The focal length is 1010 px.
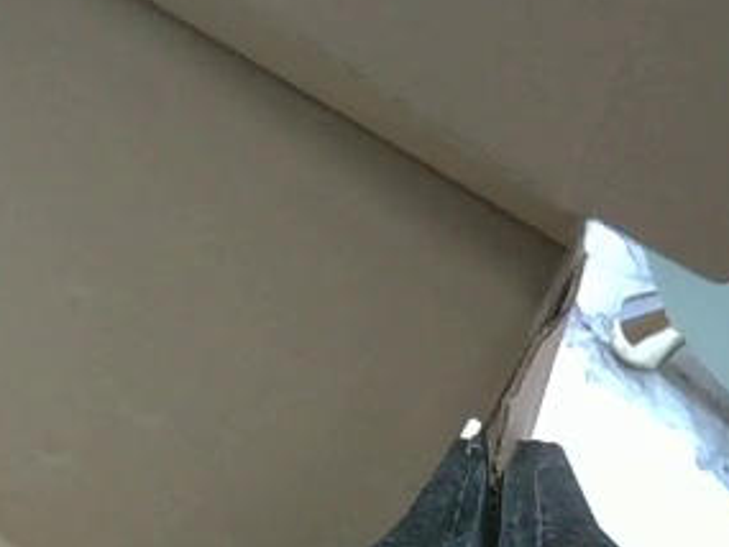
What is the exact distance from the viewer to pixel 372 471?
0.183 m

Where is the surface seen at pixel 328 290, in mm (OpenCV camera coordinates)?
(-6, 3, 187)

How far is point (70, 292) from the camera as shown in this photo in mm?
196

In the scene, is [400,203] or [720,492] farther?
[720,492]

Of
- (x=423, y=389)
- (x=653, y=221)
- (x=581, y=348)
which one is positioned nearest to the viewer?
(x=653, y=221)

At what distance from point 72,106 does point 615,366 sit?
204 mm

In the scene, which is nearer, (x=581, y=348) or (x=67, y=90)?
(x=67, y=90)

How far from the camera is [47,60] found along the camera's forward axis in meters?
0.200

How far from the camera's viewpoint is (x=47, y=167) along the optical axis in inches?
7.82

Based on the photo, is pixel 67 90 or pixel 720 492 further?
pixel 720 492

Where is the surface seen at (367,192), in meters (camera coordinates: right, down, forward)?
(0.001, -0.014, 0.187)

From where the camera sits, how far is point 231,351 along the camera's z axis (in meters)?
0.190

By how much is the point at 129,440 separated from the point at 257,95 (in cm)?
6.7

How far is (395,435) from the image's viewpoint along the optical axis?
0.598 feet

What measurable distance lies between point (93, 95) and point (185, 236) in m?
0.031

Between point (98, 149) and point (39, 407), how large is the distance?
49 mm

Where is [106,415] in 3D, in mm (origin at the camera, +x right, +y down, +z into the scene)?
(-46, 26, 194)

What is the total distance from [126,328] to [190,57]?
51 millimetres

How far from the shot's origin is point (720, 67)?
101 millimetres

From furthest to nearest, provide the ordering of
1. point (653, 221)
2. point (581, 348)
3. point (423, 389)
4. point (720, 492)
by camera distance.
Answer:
point (581, 348) > point (720, 492) > point (423, 389) > point (653, 221)

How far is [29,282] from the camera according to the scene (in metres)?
0.198

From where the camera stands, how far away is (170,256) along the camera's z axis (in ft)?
0.634

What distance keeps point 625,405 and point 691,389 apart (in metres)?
0.029
